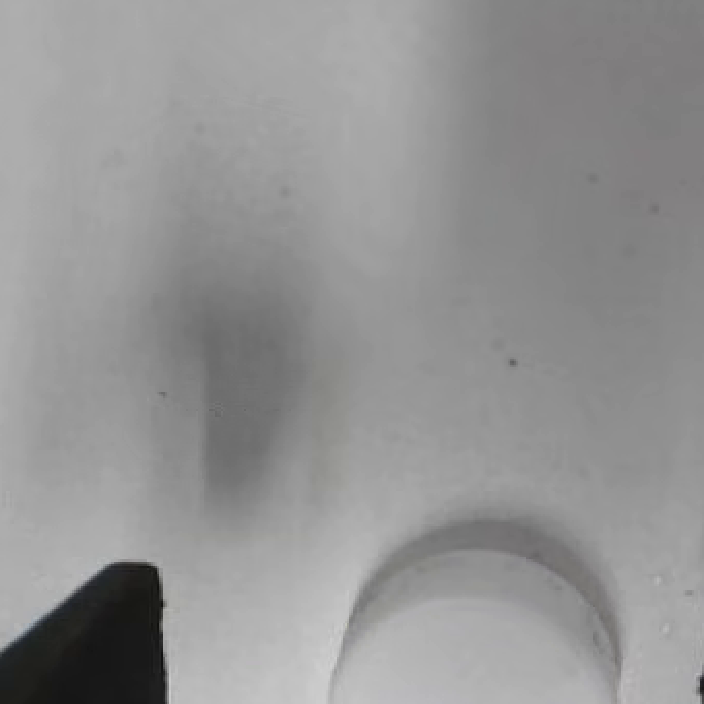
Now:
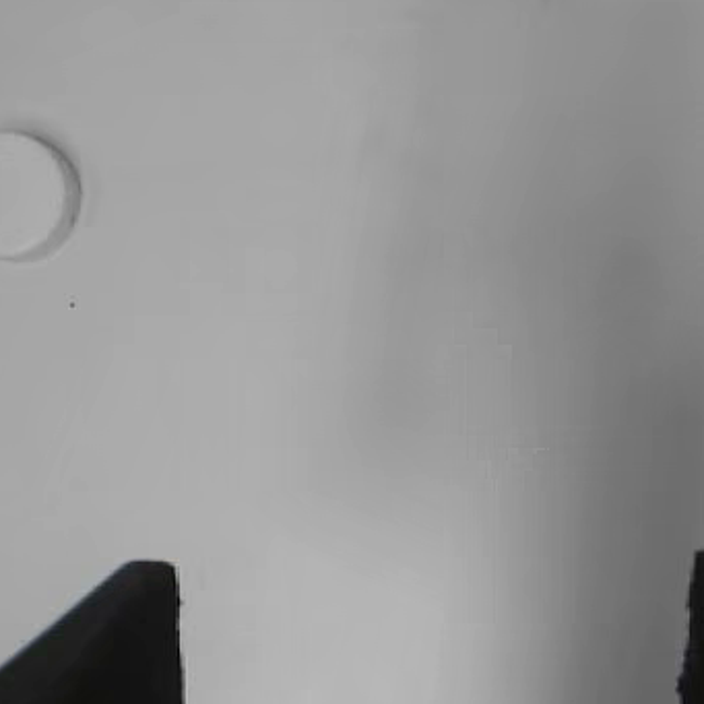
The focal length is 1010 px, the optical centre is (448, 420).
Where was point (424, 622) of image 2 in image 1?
out of view
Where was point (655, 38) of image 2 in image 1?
out of view
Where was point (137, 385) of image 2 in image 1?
out of view
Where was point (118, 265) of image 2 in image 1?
out of view
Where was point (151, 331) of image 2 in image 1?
out of view
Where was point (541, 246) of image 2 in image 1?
out of view
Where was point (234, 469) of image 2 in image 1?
out of view
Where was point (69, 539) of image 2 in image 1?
out of view
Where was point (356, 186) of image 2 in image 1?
out of view
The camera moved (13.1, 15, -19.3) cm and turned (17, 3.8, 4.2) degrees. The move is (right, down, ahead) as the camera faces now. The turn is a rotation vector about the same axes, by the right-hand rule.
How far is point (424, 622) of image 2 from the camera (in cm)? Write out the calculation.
Same point in image 1: out of view, so can't triangulate
Depth by eye ≈ 31.4 cm
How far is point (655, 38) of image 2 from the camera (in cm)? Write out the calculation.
Same point in image 1: out of view, so can't triangulate
Depth by eye ≈ 31.4 cm
